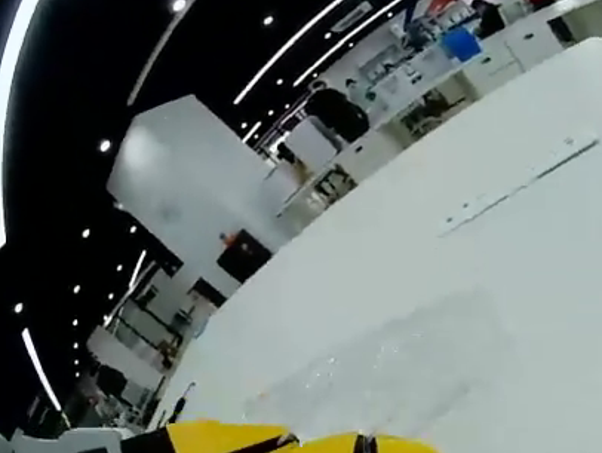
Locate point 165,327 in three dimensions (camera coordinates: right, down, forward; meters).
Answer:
(-2.757, 1.833, 5.544)

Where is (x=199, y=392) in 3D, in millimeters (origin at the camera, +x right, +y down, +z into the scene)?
(-341, 494, 843)

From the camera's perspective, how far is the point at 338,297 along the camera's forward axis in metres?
0.556

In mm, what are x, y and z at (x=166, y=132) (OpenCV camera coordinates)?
(-1302, -921, 2713)

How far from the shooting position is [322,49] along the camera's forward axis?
17.579 ft

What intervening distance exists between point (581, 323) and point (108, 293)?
6.630 m

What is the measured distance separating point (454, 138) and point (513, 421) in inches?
28.01

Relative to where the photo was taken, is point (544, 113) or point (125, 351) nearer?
point (544, 113)

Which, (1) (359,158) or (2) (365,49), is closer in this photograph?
(1) (359,158)

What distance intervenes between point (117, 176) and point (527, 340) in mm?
3515

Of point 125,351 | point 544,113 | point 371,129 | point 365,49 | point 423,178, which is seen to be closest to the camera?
point 544,113

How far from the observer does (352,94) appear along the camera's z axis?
203.83 inches

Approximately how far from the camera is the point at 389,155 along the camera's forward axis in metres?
2.171

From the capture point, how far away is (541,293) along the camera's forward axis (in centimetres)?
21.7

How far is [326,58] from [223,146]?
3.887m

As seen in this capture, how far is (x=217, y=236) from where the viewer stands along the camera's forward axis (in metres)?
2.844

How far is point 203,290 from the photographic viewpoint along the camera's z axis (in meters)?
3.292

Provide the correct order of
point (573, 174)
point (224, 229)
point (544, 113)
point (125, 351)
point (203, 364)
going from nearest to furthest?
point (573, 174)
point (544, 113)
point (203, 364)
point (224, 229)
point (125, 351)

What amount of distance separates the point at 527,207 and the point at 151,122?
310.4cm

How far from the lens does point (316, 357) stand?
1.510 feet

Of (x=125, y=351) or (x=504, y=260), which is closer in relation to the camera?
(x=504, y=260)

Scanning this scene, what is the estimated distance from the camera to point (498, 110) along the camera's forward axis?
0.637 meters

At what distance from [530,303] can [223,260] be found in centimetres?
269.4
